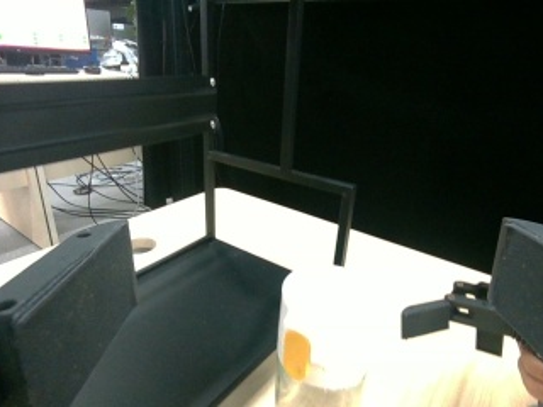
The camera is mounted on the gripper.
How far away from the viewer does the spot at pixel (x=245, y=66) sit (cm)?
131.6 cm, roughly.

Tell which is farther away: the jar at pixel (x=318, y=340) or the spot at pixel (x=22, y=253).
The spot at pixel (x=22, y=253) lies farther out.

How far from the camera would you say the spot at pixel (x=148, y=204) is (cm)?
The camera is 159.5 cm from the spot at pixel (x=148, y=204).

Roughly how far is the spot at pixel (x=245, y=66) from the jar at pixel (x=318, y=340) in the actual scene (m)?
Approximately 1.264 m.

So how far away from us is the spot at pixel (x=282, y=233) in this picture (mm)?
The camera is 553 mm from the spot at pixel (x=282, y=233).

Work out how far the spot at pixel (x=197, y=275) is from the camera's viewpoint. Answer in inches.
Roughly 16.9 in.

